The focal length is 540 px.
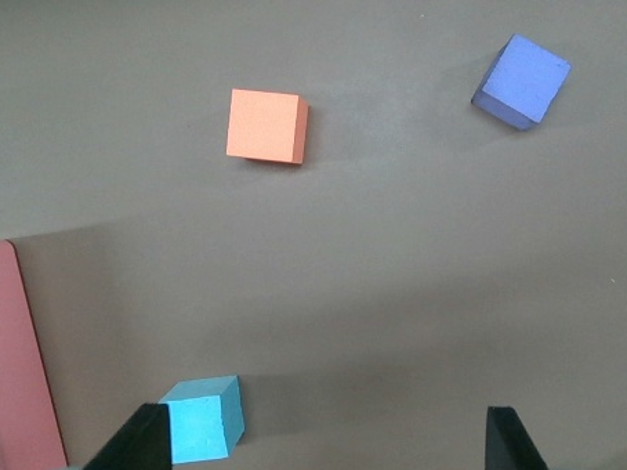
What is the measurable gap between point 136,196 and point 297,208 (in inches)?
6.58

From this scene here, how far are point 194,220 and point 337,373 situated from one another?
21.5 cm

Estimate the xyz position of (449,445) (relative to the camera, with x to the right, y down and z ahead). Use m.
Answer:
(0.140, 0.217, 0.546)

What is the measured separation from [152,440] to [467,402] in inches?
18.10

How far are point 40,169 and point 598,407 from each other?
2.042 ft

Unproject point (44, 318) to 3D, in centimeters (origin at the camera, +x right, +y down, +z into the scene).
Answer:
(-28.0, 8.7, 59.0)

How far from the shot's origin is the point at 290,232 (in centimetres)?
54.9

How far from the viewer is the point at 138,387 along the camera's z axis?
58.3 cm

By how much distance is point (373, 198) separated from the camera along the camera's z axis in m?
0.535

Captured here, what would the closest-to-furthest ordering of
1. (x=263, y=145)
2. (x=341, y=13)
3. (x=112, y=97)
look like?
(x=263, y=145), (x=341, y=13), (x=112, y=97)

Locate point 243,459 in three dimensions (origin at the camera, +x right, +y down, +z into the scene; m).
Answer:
(-0.072, 0.234, 0.576)

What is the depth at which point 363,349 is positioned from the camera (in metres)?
0.549

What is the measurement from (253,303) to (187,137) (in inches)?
7.16

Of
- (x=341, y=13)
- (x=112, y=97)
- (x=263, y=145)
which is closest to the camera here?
(x=263, y=145)

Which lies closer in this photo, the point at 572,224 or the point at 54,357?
the point at 572,224

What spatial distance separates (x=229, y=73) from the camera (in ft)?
1.783

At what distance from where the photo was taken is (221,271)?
22.11 inches

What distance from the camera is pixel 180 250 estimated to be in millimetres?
565

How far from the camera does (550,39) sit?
0.499 m

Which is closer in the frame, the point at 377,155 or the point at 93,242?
the point at 377,155

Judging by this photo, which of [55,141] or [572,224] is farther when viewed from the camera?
[55,141]

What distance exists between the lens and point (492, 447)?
13.8cm

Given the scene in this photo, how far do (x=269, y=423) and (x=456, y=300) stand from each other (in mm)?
232
